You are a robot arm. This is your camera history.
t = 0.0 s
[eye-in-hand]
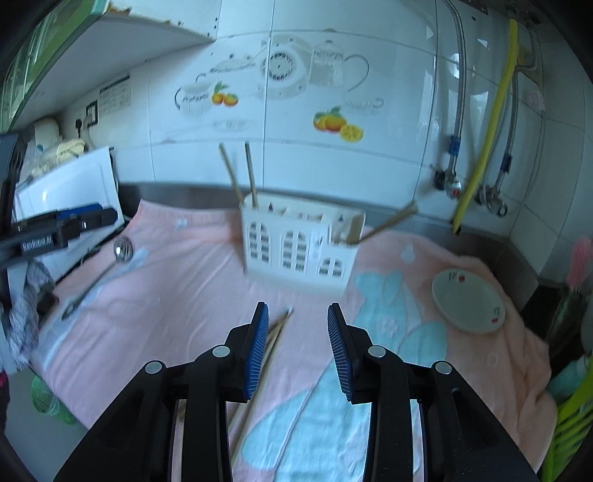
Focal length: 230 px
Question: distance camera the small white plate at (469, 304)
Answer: About 36.3 cm.

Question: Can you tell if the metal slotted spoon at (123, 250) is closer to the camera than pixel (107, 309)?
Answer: Nope.

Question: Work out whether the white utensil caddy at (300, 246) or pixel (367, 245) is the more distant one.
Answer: Pixel (367, 245).

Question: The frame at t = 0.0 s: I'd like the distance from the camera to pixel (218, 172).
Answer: About 49.2 cm.

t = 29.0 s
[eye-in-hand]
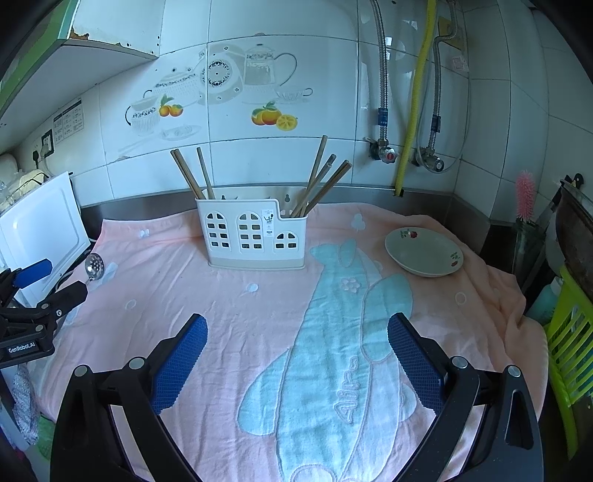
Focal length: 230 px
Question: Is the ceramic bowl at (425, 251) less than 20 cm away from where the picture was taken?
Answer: Nope.

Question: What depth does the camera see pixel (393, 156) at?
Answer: About 41.7 cm.

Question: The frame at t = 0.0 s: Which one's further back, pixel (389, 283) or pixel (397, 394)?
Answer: Pixel (389, 283).

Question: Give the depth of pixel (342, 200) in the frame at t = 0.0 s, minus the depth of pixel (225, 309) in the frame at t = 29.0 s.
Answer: 12.5 cm.

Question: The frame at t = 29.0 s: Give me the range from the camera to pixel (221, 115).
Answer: About 41.7 cm.

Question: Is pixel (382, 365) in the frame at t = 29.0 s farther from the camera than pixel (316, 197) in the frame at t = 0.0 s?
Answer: Nope.

